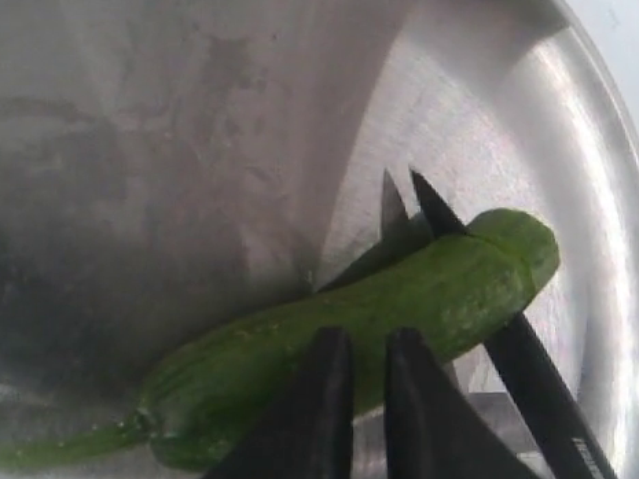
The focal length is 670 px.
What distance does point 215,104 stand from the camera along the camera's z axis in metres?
0.144

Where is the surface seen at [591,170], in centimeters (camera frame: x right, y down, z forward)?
(8.0, -2.0, 19.5)

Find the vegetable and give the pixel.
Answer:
[349,338]

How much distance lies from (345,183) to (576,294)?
89mm

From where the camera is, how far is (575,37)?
183 mm

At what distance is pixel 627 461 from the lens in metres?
0.216

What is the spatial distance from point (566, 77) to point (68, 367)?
0.473 feet

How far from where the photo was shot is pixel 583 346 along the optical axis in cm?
20.8

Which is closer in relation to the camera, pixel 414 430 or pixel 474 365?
pixel 414 430

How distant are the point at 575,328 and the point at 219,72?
133 mm

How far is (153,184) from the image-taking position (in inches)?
5.42

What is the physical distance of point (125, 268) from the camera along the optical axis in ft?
0.440

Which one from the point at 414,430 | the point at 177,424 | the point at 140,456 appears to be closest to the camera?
the point at 414,430

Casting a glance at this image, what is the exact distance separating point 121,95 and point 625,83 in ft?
0.499

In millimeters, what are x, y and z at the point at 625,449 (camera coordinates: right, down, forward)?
(97, 67, 216)

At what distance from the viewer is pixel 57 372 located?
4.99 inches

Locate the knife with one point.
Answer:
(527, 379)

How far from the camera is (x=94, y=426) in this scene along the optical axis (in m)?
0.129

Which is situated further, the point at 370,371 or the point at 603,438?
the point at 603,438
